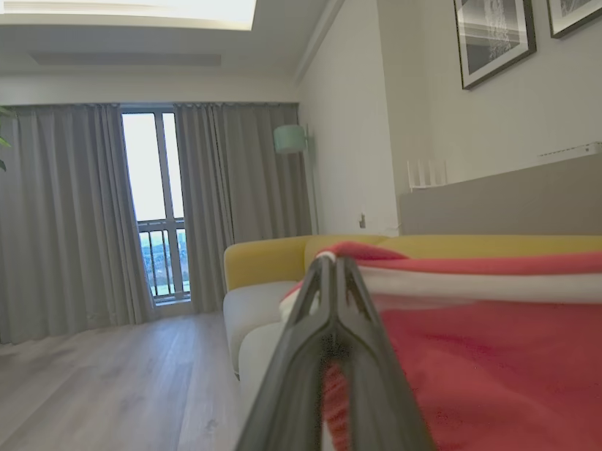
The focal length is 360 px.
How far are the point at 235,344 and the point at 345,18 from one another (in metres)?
2.163

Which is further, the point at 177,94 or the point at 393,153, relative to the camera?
the point at 177,94

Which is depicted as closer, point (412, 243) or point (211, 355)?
point (412, 243)

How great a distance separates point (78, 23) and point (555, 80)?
3.037 m

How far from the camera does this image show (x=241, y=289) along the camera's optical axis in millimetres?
2556

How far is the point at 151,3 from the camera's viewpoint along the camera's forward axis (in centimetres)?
272.7

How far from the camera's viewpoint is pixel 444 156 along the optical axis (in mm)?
1927

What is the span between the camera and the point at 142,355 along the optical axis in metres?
2.417

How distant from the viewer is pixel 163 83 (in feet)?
11.530

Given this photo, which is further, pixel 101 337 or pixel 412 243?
pixel 101 337

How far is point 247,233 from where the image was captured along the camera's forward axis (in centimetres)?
366.7

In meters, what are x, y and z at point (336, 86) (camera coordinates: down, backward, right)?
(-1.042, -2.701, 0.265)

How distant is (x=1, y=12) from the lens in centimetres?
255.0

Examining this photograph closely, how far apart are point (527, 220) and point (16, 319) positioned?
3.882 metres

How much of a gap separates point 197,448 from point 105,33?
2.953m

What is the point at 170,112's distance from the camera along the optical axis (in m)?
3.681

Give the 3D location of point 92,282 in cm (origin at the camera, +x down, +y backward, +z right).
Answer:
(52.0, -335.9, -188.6)

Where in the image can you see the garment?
[594, 376]
